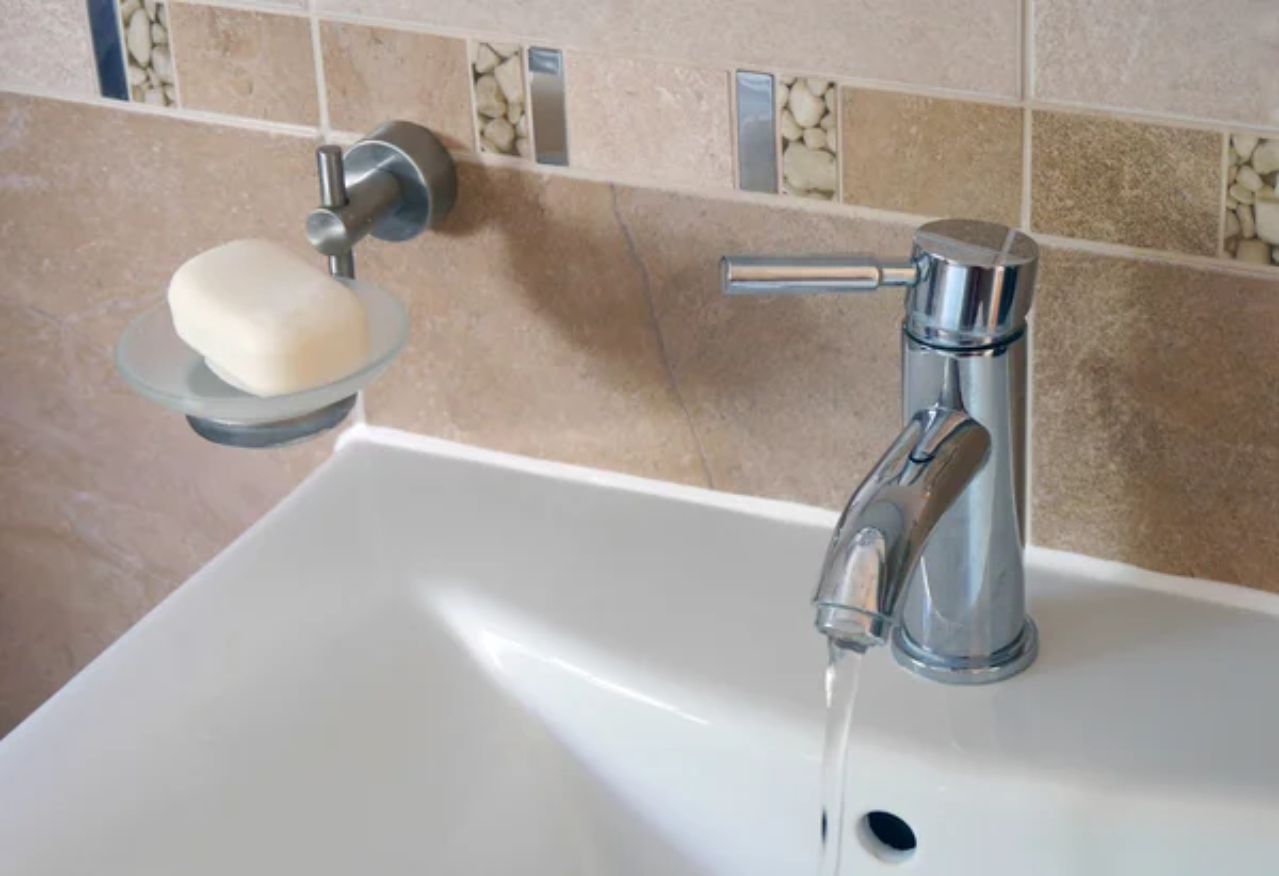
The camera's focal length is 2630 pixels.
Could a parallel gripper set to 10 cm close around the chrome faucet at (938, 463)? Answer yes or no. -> yes
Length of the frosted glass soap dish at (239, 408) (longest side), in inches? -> roughly 3.7 in
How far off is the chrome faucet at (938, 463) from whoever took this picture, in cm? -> roughly 84.6 cm
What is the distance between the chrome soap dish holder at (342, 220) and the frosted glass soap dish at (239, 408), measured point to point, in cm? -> roughly 8.6 cm
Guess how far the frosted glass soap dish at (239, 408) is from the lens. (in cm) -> roughly 90.4 cm
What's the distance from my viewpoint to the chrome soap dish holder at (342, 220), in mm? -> roughly 946 mm
